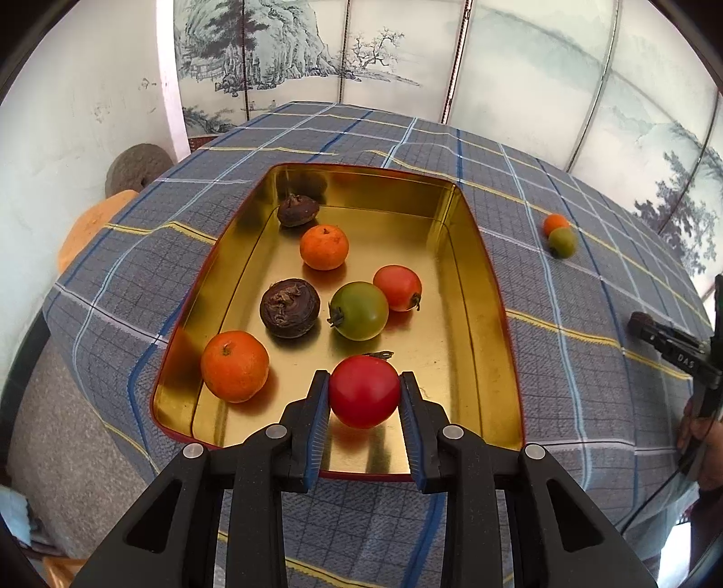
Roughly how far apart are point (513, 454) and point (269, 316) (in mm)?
147

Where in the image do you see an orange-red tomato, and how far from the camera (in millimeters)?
(398, 288), 178 millimeters

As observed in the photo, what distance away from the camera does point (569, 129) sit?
60.7cm

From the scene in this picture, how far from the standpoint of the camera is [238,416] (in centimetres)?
14.3

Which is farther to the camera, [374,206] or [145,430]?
[374,206]

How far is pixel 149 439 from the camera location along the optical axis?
125mm

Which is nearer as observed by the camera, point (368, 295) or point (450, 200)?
point (368, 295)

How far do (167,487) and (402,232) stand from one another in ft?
0.83

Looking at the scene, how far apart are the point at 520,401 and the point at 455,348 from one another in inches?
2.93

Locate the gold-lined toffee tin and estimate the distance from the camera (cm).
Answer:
(478,281), 18.1 cm

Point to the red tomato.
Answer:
(363, 391)

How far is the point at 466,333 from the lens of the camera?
0.19 m

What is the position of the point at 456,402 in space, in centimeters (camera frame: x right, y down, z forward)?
(5.9, 6.1, 16.1)

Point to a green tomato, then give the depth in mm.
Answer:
[359, 310], 160 mm

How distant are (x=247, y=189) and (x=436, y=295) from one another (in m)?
0.22

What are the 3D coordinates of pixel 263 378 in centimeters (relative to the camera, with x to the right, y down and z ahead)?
(-5.5, 4.0, 14.2)

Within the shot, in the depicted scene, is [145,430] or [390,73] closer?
[145,430]

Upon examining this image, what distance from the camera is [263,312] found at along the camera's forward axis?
167 mm

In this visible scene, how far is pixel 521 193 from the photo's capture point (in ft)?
1.16

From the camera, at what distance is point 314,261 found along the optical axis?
20.0 cm

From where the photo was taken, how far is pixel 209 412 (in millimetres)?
141
